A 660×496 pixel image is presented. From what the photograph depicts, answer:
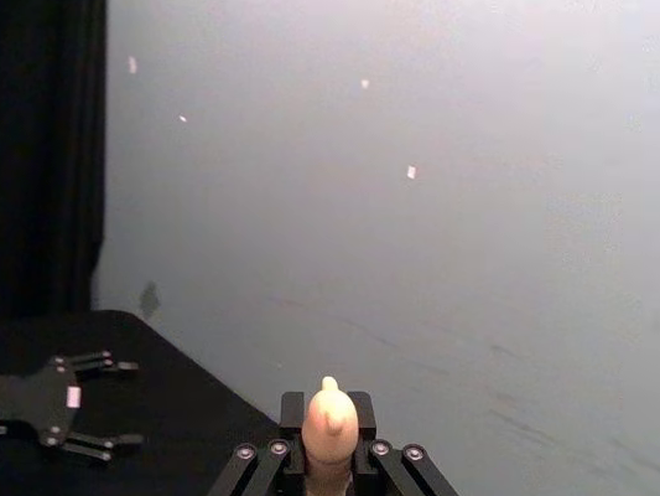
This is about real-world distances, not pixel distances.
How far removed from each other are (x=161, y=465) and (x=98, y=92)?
28.21 inches

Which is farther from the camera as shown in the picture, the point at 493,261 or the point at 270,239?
the point at 270,239

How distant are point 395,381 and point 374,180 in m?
0.217

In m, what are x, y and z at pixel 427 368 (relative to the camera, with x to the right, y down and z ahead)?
(0.099, 0.123, 0.501)

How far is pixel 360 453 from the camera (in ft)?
0.450

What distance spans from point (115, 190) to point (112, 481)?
0.592m

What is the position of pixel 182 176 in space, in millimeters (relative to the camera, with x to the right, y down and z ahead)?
(-236, -114, 769)

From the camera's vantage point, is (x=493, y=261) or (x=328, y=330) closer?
(x=493, y=261)

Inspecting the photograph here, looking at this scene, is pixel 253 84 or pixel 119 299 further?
pixel 119 299

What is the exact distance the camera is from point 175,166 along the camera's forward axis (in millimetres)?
784

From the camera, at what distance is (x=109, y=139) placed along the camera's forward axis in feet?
3.050

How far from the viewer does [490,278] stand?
1.488 ft

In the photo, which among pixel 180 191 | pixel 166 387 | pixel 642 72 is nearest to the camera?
pixel 642 72

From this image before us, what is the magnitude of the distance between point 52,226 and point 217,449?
2.009 ft

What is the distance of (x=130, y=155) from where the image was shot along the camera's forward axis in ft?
2.880

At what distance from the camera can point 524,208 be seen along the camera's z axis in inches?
17.00

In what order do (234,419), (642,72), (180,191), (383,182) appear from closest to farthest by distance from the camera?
1. (642,72)
2. (383,182)
3. (234,419)
4. (180,191)

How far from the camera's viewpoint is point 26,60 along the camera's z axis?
0.842 metres

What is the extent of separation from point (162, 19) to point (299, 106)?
36.6cm

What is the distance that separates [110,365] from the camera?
1.455 ft

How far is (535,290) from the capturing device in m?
0.429

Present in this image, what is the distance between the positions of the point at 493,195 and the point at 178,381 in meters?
0.507

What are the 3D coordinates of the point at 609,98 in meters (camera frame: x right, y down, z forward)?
(0.215, -0.115, 0.386)
